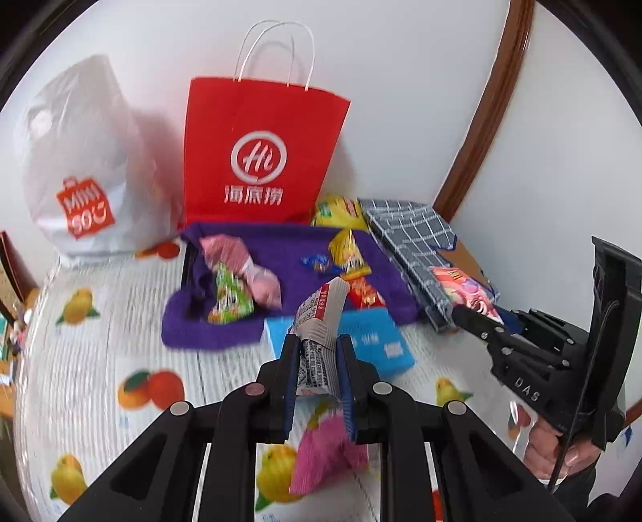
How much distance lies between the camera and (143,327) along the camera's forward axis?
0.25 meters

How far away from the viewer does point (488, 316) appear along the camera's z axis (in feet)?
0.55

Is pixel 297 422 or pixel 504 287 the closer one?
pixel 297 422

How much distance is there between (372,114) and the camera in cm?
43.0

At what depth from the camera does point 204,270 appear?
0.32 meters

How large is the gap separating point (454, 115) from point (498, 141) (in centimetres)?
15.0

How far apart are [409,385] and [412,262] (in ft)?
0.71

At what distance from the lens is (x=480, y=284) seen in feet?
1.55

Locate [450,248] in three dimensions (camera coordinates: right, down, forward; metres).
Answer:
(0.330, -0.075, 0.543)

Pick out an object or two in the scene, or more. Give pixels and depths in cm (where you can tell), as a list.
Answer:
- purple cloth (281, 248): 42.3 cm
- fruit-print tablecloth (100, 361)
- white plastic bag (87, 168)
- red paper bag (261, 153): 32.3 cm
- blue box (372, 341): 25.8 cm

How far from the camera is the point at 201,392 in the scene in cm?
22.2

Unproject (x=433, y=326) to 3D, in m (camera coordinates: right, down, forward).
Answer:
(0.198, 0.081, 0.385)

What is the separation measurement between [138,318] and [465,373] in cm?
48.4

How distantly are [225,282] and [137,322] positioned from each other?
13.4 centimetres

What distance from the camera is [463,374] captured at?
32.3 centimetres

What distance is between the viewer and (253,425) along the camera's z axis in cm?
6.3

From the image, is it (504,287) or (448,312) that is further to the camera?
(504,287)

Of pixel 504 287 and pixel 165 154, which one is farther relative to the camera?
pixel 504 287
